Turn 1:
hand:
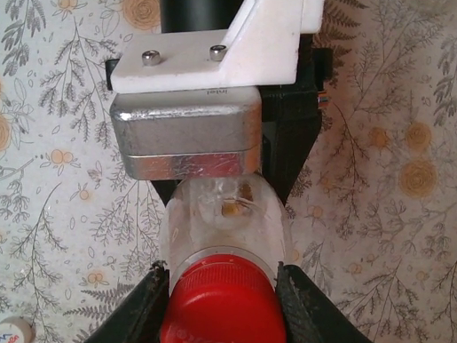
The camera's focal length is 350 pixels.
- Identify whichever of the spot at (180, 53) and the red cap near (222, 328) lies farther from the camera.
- The spot at (180, 53).
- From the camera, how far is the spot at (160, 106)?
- 89 mm.
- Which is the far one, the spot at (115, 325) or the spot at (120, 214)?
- The spot at (120, 214).
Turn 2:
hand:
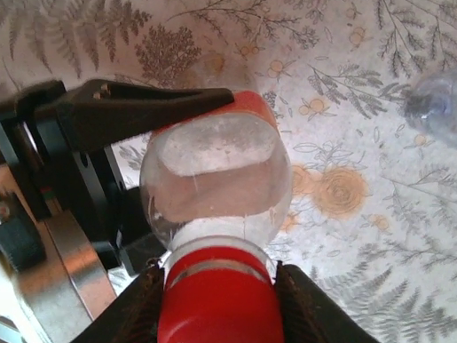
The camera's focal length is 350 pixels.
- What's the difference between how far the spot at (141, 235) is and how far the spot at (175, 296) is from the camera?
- 88 mm.
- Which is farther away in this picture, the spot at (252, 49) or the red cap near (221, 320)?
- The spot at (252, 49).
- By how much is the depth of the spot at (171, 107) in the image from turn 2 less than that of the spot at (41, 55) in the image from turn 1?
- 149 mm.
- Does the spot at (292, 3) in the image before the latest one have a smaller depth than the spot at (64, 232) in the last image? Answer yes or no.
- Yes.
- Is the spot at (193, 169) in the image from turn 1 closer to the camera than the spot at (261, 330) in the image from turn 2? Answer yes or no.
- No.
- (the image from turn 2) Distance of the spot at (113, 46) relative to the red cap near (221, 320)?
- 292 mm.
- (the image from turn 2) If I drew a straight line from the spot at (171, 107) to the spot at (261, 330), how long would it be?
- 103 mm.
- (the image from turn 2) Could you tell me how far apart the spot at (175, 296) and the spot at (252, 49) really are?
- 253 mm.
